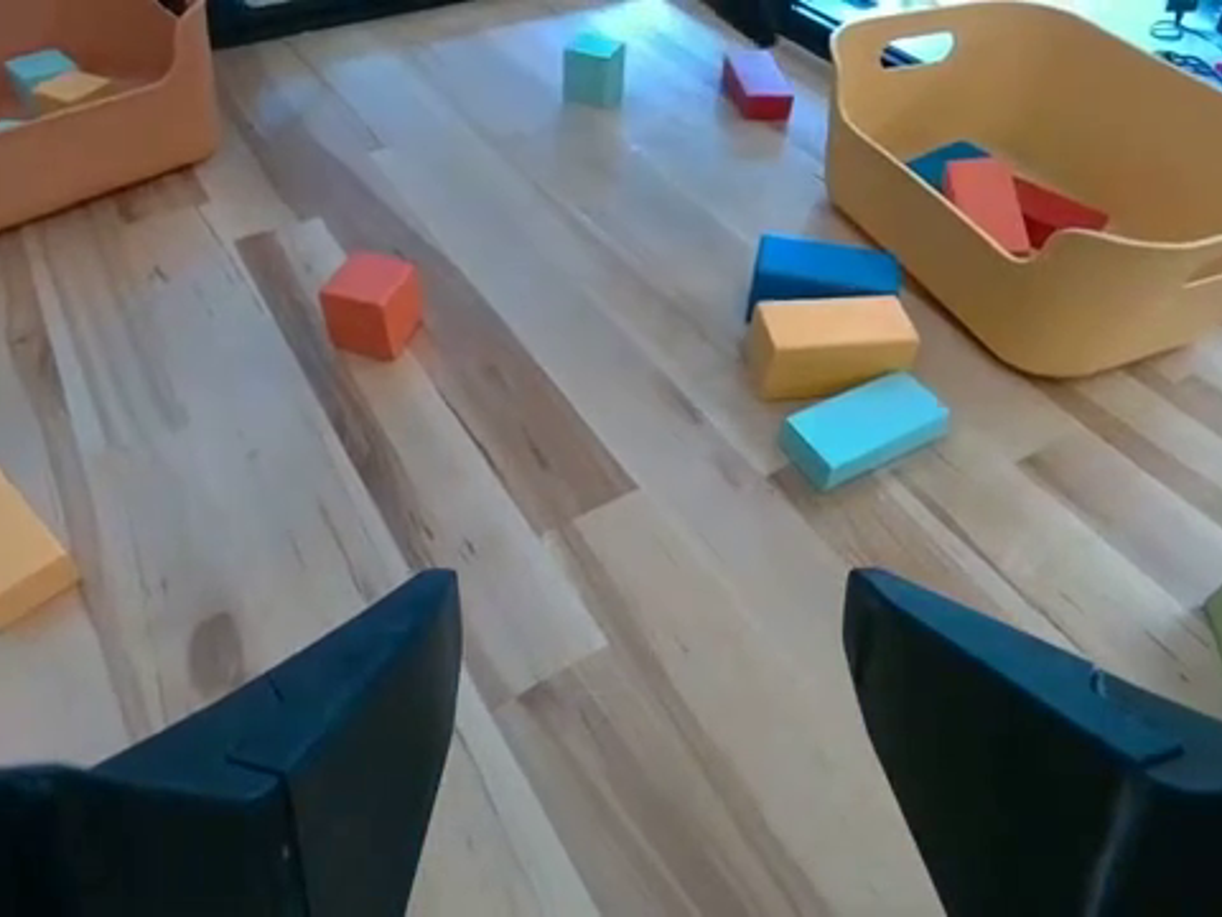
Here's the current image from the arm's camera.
Which side of the red block @ (754, 80), right or left from the camera's view, can a gripper come in from sideways with no risk of bumping the yellow block @ (6, 561)?
[A] right
[B] left
A
Which object has less sideways clearance from the picture's left border, the yellow block @ (6, 561) or the red block @ (754, 80)?
[A] the red block
[B] the yellow block
B
Relative to the yellow block @ (6, 561), does the red block @ (754, 80) belong to the foreground or the background of the shot?
[A] the foreground
[B] the background
B
Which of the red block @ (754, 80) or the orange-red cube @ (375, 291) would a ball rolled straight from the camera at constant speed hit first, if aimed at each in turn?
[A] the orange-red cube
[B] the red block
A
